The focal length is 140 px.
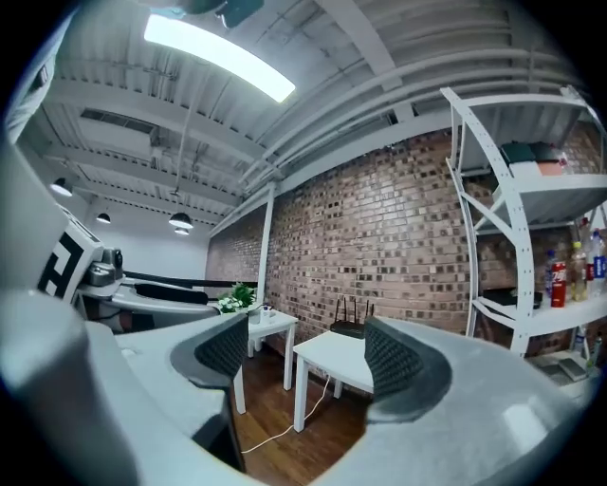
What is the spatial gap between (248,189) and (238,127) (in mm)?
1060

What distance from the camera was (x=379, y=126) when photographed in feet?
4.25

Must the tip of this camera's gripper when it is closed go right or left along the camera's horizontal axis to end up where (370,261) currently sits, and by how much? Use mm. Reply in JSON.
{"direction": "right", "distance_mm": 536}

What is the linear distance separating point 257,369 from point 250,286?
1.11 metres

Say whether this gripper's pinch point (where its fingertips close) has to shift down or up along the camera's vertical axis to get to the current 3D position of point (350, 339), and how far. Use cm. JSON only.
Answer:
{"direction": "down", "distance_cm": 55.4}

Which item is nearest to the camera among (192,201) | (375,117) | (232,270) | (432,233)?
(432,233)

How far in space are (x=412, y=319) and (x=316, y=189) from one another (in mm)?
1590

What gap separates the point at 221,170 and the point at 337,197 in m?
2.21

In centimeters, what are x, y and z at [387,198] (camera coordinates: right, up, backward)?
(69.1, 37.1, -106.2)

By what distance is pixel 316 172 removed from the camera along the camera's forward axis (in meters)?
1.72

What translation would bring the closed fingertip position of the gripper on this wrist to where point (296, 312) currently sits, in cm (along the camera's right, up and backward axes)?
(-7.8, -72.5, -141.3)

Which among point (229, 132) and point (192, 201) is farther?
point (192, 201)

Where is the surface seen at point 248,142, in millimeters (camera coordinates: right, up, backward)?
(-792, 1428, -1713)

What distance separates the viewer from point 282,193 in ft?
7.22

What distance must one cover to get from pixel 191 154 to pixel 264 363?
133.22 inches

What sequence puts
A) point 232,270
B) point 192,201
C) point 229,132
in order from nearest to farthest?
point 229,132 < point 232,270 < point 192,201

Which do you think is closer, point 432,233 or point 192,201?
point 432,233

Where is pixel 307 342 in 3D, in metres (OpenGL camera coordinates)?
(0.023, -0.595, -0.767)

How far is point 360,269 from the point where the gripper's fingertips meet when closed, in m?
1.13

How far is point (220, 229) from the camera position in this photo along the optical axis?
4681mm

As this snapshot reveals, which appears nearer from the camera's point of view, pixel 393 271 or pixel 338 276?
pixel 393 271

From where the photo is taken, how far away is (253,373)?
114.7cm

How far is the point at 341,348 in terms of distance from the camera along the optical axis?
683mm

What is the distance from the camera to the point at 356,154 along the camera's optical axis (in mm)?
1336

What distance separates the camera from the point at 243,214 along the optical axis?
10.609 feet

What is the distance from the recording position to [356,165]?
4.350ft

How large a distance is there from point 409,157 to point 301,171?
1.41m
